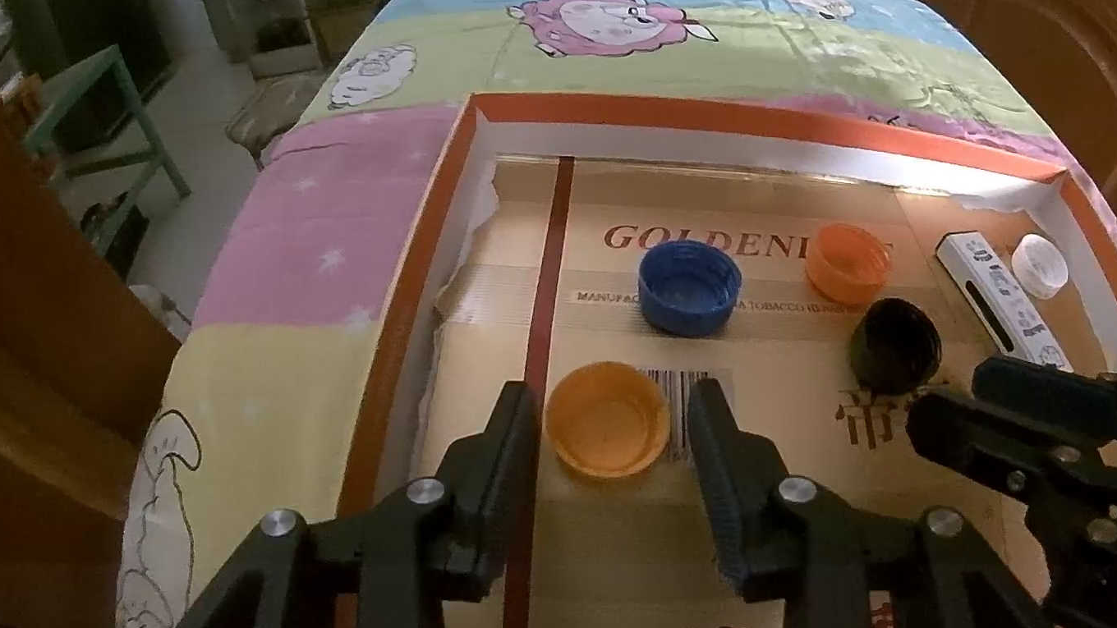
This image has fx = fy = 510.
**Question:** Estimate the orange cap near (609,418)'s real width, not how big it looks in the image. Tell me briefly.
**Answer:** To grasp the orange cap near (609,418), the gripper must open about 3.1 centimetres.

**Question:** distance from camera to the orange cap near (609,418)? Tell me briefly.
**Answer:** The camera sees the orange cap near (609,418) at a depth of 12.7 centimetres.

